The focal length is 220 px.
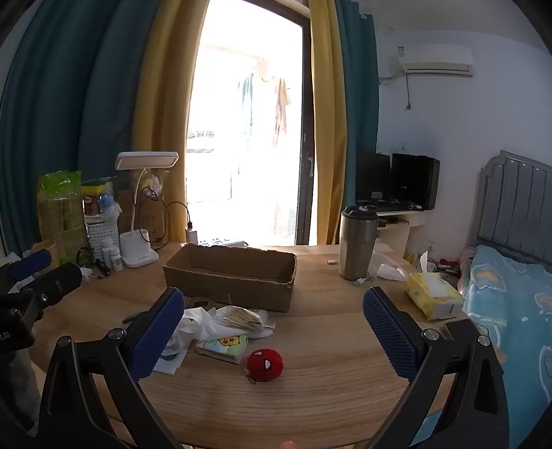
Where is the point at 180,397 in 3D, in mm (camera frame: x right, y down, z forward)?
(-115, 211, 183)

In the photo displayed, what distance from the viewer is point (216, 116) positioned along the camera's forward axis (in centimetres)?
145.4

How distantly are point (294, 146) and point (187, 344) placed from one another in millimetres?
1378

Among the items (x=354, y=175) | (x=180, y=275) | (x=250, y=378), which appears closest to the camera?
(x=250, y=378)

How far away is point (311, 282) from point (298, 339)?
0.184 m

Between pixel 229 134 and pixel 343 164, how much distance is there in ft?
2.968

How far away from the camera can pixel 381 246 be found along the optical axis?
68.7 cm

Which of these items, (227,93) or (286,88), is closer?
(227,93)

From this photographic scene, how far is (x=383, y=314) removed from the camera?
0.275ft

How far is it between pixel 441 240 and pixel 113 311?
2302 mm

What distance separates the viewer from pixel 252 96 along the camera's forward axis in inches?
60.32

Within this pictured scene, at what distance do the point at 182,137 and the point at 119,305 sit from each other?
1.862 ft

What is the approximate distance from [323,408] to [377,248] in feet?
1.864

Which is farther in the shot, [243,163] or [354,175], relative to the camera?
[243,163]

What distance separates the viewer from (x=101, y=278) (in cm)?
39.7

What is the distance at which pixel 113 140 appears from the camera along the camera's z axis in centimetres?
59.0

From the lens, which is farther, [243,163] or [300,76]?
[243,163]

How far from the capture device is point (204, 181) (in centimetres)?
147.4

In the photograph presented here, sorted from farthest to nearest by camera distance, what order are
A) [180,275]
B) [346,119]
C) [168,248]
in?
[346,119]
[168,248]
[180,275]

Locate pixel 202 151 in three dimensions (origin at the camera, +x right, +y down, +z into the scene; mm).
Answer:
(-531, -529, 1457)

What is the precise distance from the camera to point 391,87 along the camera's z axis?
1.715 m

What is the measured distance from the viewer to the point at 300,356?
0.270 metres

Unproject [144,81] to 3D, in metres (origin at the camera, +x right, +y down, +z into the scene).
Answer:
(-0.460, -0.502, 0.537)
